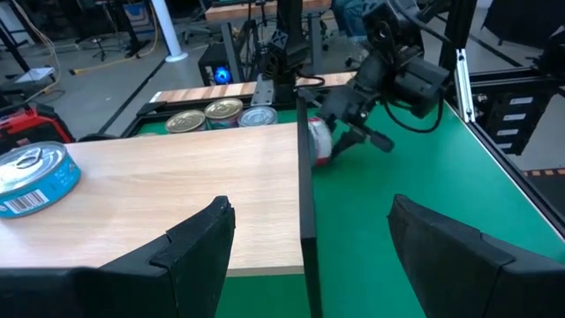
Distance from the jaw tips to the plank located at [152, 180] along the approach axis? Roughly 17.8 cm.
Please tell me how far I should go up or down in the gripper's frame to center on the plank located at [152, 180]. Down by 6.6 cm.
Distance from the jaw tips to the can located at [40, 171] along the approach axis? Roughly 15.2 cm.
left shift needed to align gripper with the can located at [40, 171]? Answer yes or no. Yes.
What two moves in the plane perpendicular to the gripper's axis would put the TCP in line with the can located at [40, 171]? Left by 24.4 cm / down by 4.5 cm.
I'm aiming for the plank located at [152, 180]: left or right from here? Left.
